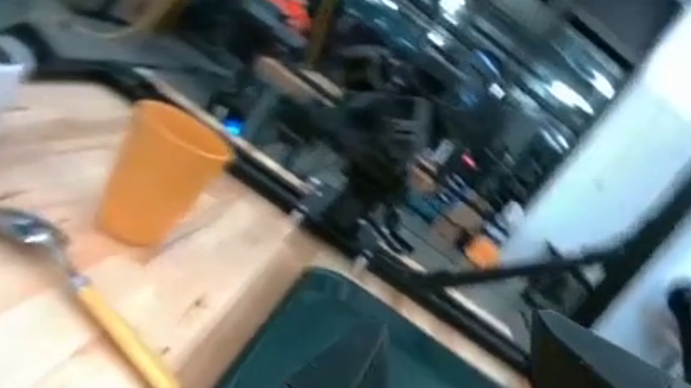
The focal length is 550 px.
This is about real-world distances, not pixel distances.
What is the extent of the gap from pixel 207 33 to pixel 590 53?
3.064 metres

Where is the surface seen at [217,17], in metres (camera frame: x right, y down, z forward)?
(-0.950, -1.324, 4.414)

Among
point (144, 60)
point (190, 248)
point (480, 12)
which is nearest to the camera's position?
point (190, 248)

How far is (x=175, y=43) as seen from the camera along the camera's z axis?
465.2cm

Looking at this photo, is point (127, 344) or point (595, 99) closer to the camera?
point (127, 344)

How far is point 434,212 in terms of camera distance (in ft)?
13.280

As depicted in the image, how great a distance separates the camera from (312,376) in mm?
75

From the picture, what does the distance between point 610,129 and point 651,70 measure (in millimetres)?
554

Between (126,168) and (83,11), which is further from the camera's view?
(83,11)

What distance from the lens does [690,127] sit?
13.408 ft

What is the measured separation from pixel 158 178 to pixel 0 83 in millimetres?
129

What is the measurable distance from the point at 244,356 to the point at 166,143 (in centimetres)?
17.0

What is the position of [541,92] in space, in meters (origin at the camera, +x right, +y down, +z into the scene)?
(1.634, -0.845, 4.492)

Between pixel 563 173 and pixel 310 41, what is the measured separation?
89.68 inches

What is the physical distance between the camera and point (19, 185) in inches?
17.92

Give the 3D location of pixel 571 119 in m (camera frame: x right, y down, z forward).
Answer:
(1.881, -0.620, 4.432)

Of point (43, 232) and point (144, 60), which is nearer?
point (43, 232)

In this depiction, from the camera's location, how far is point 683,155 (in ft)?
13.432

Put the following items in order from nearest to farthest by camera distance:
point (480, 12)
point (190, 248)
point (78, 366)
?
point (78, 366) < point (190, 248) < point (480, 12)

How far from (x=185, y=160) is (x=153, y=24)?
14.514ft

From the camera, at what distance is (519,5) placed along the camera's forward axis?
444.0 cm

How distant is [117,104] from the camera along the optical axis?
74.0cm

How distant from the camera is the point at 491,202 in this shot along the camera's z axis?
4.047 meters
